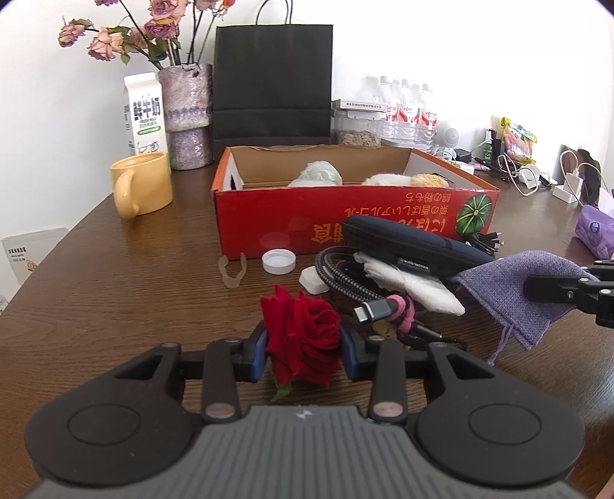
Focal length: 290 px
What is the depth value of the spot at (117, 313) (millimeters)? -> Somewhere near 197 mm.
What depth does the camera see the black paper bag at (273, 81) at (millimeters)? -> Around 512 mm.
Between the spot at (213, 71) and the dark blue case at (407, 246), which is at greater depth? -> The spot at (213, 71) is deeper.
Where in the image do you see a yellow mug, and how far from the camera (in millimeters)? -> (140, 188), 345 mm
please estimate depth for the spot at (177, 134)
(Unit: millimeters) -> The camera is 535 mm from the spot at (177, 134).
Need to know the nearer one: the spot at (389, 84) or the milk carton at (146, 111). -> The milk carton at (146, 111).
